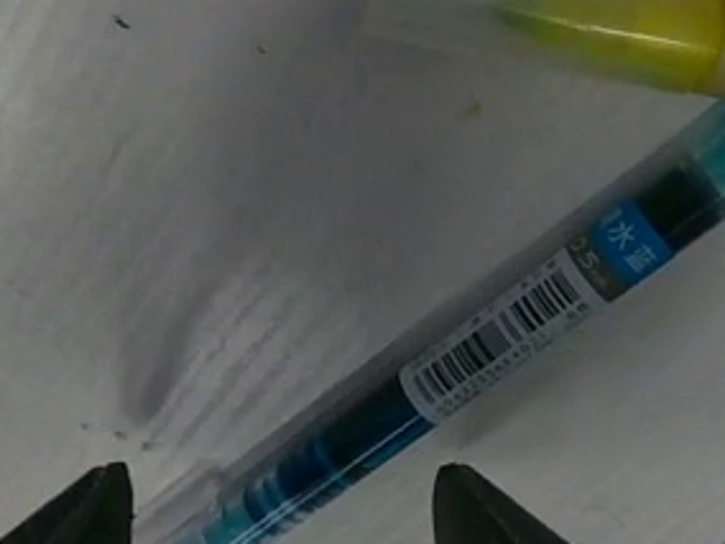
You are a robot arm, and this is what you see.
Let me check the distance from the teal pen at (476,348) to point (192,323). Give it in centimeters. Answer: ~4.0 centimeters.
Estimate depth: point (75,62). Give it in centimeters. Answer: ~12.4 centimeters.
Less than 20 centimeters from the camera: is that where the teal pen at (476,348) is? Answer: Yes.
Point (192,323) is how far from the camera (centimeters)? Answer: ~14.2 centimeters.
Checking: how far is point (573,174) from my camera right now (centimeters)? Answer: ~13.2 centimeters.
